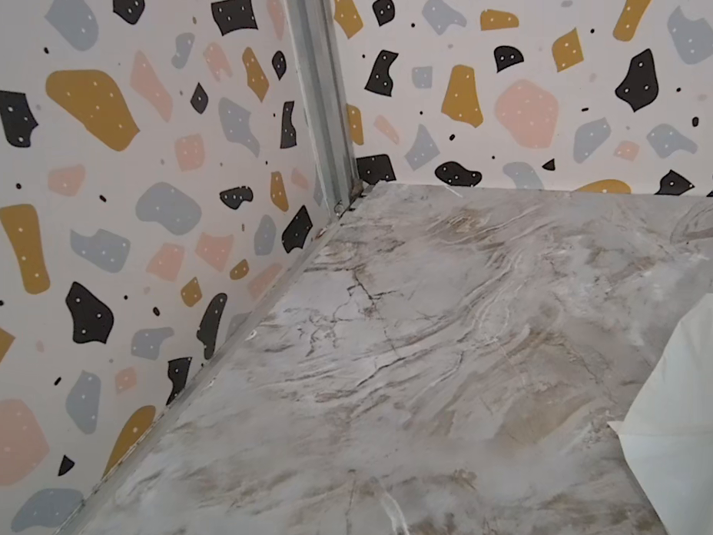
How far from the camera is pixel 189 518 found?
0.264 m

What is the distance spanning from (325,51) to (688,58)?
31.4cm

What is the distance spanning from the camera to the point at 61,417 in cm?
33.1

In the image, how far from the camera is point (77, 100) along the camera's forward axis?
1.117 ft

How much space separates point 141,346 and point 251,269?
0.136 metres

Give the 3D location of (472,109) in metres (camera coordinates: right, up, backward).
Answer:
(0.114, 0.139, -0.520)

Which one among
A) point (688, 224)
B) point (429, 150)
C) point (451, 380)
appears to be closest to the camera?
point (451, 380)

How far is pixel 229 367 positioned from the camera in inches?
14.19

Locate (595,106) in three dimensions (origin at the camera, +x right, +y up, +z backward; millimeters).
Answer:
(212, 130, -474)

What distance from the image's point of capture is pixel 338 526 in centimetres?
24.4

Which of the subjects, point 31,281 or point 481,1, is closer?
point 31,281

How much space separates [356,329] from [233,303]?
15.5 cm

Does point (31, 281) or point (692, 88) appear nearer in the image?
point (31, 281)

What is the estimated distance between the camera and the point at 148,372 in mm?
392

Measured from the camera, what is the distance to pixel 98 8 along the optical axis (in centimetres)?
35.1

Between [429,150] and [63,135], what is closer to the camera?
[63,135]

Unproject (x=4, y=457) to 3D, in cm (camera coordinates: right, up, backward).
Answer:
(-21.1, -10.7, -30.1)

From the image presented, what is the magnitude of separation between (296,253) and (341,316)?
19.2cm

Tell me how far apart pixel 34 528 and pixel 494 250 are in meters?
0.374

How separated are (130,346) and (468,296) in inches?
9.88

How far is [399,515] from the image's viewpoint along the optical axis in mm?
244

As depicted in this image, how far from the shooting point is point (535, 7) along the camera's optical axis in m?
0.458

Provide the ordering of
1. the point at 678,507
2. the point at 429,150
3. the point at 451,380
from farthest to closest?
the point at 429,150 > the point at 451,380 > the point at 678,507
